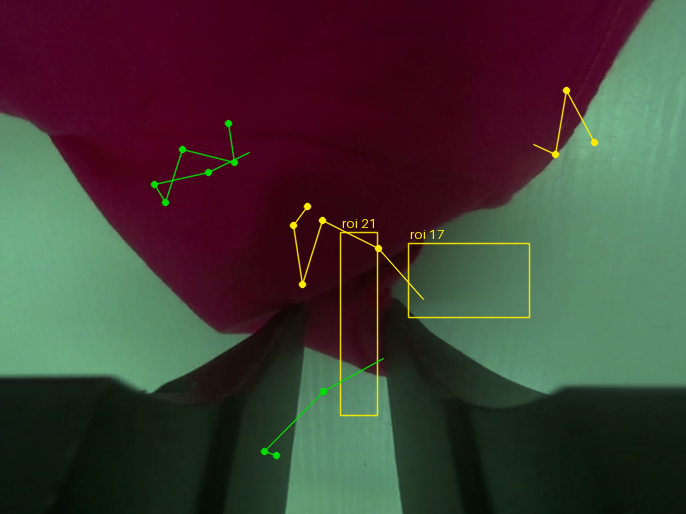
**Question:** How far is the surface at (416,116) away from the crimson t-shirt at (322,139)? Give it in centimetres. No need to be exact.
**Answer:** 3 cm

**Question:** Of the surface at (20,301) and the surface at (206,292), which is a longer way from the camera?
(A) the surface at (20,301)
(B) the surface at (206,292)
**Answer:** A

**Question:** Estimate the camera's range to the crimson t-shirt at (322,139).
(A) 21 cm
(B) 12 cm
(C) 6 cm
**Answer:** B

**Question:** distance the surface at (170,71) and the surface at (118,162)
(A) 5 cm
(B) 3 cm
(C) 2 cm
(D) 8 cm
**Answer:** B

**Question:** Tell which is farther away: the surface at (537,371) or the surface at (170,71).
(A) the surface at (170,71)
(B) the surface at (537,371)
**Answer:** B

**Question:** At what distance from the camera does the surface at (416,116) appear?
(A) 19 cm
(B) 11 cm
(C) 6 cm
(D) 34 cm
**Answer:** B

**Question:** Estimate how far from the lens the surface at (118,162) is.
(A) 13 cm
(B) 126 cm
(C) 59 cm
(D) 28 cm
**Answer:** A

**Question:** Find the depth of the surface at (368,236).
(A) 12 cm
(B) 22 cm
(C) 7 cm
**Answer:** A

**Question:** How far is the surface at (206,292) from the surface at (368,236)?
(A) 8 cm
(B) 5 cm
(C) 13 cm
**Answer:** B

